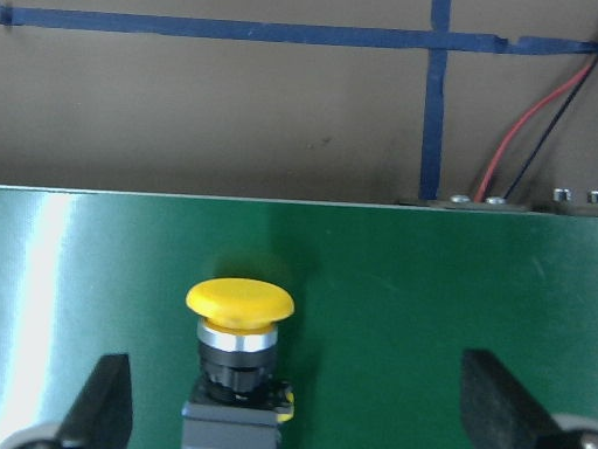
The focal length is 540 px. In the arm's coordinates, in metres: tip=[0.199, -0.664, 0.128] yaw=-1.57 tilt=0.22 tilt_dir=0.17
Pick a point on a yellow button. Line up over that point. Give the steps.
Yellow button: at (241, 305)
Spot straight below the gripper: (288, 326)
Offset right in the image ~ -0.017 m
Offset up in the image ~ 0.011 m
Image right, in the arm's axes = (cos(yaw), sin(yaw)) = (cos(-1.57), sin(-1.57)) = (0.001, -1.000)
Image up, in the arm's axes = (-sin(yaw), cos(yaw)) = (1.000, 0.001)
Move = offset right * image right + offset up * image up = -0.017 * (0.001, -1.000) + 0.011 * (1.000, 0.001) = (0.011, 0.017) m
New position = tip + move = (0.199, -0.664) + (0.011, 0.017) = (0.210, -0.647) m
Distance to move = sqrt(0.011**2 + 0.017**2) = 0.02025 m
Lined up already (within 0.02 m)? 0.02025 >= 0.02, so no
